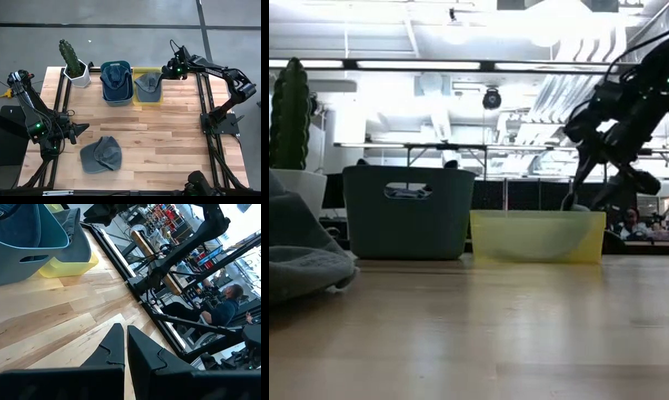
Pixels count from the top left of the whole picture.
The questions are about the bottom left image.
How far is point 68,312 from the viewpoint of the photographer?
0.416 meters

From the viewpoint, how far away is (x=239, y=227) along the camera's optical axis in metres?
4.210

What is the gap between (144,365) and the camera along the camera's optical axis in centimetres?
7.0

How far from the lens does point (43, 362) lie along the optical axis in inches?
11.79

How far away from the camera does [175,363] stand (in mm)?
65

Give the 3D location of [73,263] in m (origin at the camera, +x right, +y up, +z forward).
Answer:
(-0.141, 0.095, 0.427)

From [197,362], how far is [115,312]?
1.320 ft

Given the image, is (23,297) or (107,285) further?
(107,285)

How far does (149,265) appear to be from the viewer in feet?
2.569

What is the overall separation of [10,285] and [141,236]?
5.573 feet

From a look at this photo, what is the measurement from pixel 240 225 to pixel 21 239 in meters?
4.972

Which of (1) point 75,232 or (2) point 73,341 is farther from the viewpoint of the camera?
(1) point 75,232

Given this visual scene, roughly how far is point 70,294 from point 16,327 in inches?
7.26

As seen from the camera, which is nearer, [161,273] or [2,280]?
[2,280]

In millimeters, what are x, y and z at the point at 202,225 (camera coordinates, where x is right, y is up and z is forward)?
(254, 269, 649)

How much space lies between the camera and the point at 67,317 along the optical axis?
0.406m

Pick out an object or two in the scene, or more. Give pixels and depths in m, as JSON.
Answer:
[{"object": "desk", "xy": [144, 245], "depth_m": 1.837}, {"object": "loose grey hat", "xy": [78, 245], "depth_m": 0.538}]

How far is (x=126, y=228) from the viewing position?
4689 mm
